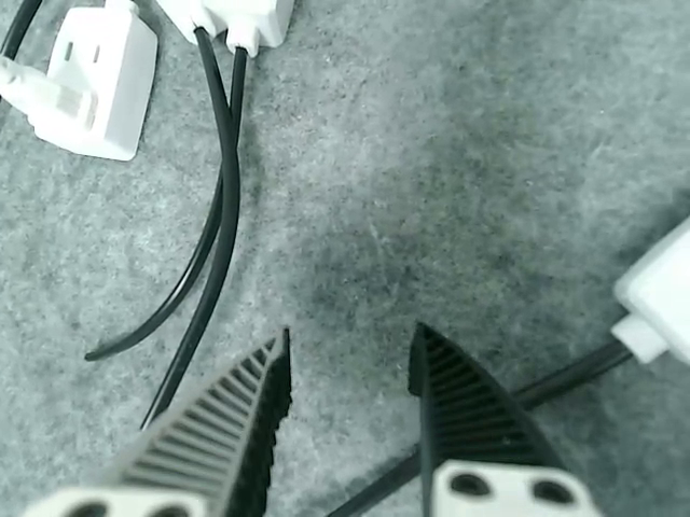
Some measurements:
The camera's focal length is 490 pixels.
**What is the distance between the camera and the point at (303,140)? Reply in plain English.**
The point at (303,140) lies at roughly 16 centimeters from the camera.

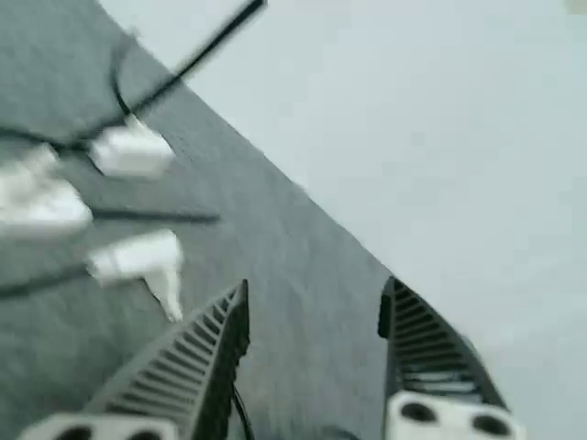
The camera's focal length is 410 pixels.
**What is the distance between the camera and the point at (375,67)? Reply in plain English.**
The point at (375,67) lies at roughly 45 centimeters from the camera.

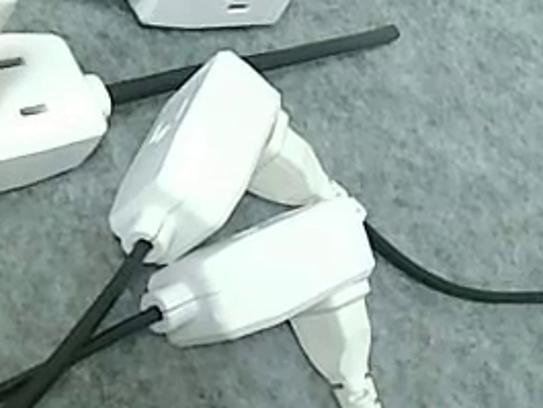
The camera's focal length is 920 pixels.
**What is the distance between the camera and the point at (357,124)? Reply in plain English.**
The point at (357,124) lies at roughly 29 centimeters from the camera.

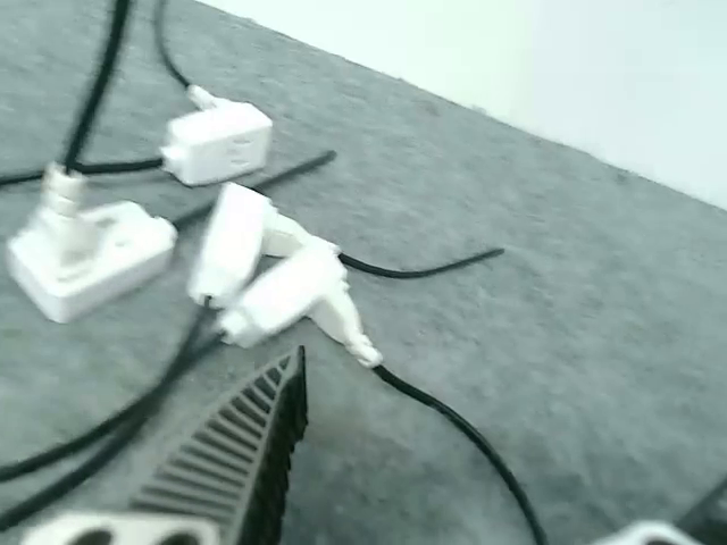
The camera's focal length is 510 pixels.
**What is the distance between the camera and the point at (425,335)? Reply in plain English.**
The point at (425,335) lies at roughly 26 centimeters from the camera.

